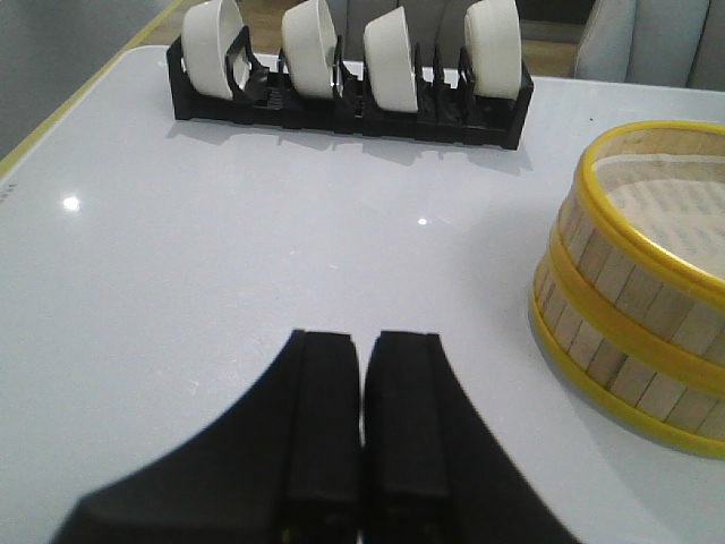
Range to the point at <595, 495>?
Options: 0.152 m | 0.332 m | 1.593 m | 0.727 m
0.332 m
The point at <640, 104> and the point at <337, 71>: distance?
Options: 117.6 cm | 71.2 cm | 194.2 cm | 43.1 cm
43.1 cm
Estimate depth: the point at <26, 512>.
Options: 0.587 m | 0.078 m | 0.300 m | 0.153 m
0.300 m
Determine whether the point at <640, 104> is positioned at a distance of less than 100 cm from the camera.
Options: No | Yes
Yes
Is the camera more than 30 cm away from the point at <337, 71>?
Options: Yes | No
Yes
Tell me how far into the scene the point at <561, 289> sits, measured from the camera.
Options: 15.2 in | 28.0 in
15.2 in
